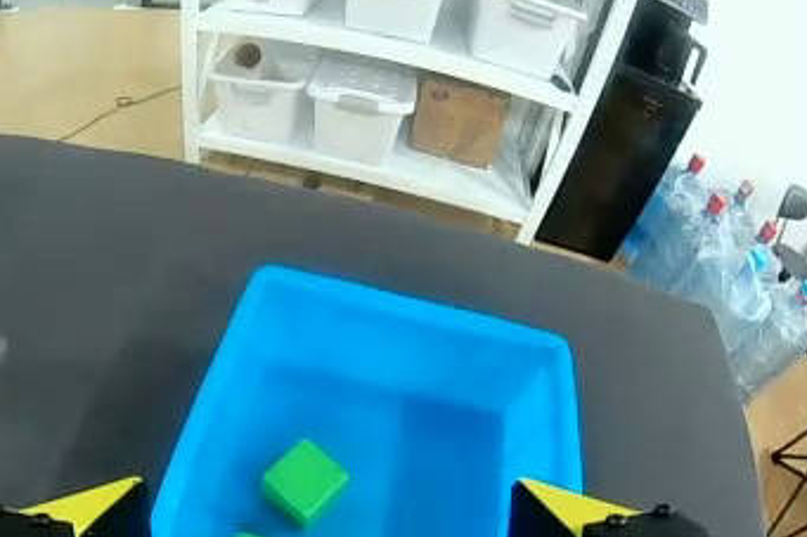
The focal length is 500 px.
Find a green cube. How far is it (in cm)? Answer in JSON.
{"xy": [301, 483], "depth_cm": 22.8}
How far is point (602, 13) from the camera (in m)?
1.139
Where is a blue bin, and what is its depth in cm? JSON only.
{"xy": [443, 405], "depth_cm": 29.0}
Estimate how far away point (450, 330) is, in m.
0.247
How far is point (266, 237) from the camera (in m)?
0.371
